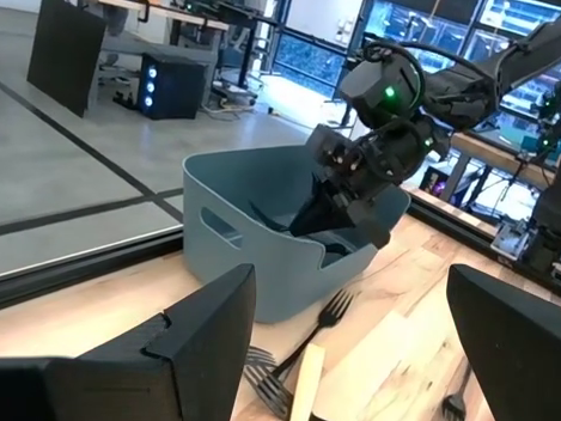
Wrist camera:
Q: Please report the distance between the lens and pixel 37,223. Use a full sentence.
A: From where the picture was taken, pixel 37,223 is about 169.8 centimetres away.
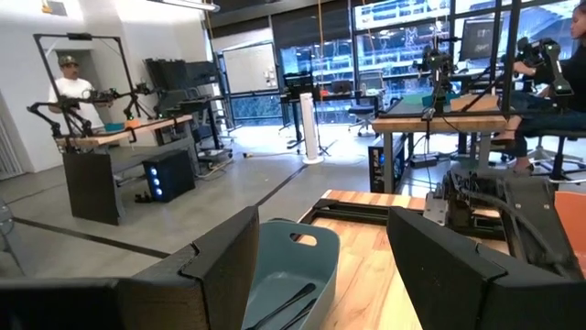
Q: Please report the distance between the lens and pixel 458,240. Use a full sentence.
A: From where the picture was taken, pixel 458,240 is about 7.6 centimetres away.
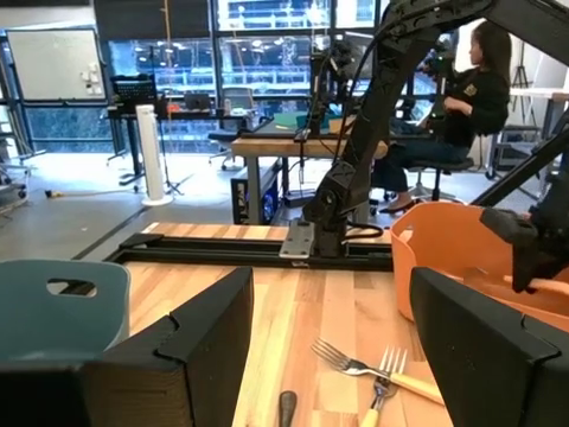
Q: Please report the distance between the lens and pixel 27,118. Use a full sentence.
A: From where the picture was taken, pixel 27,118 is about 456.3 centimetres away.
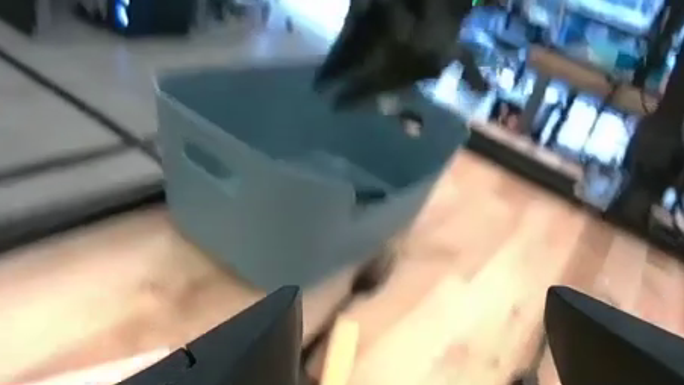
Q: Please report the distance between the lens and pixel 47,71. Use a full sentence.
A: From where the picture was taken, pixel 47,71 is about 236.3 centimetres away.
